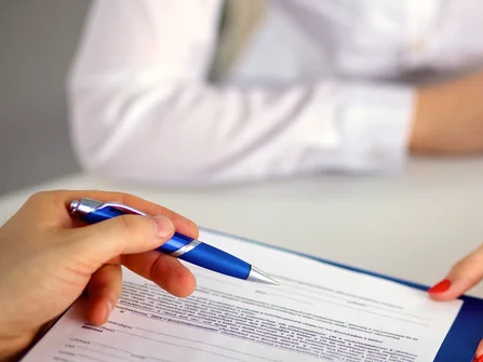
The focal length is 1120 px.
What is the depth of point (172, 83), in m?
0.91
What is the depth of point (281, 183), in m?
0.87
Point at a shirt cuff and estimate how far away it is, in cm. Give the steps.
Pixel: (375, 128)
Edges: (366, 172), (384, 85)
Apparent size = √((384 - 366)² + (172 - 85)²) = 89 px
True size ≈ 7.0 cm
Distance = focal length × true size / apparent size = 1120 × 7.0 / 89 = 88.1 cm
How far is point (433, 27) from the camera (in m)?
0.98
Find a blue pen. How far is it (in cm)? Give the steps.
Pixel: (176, 242)
Edges: (72, 201), (278, 283)
Apparent size = √((278 - 72)² + (283 - 201)²) = 222 px
True size ≈ 12.9 cm
Distance = focal length × true size / apparent size = 1120 × 12.9 / 222 = 65.1 cm
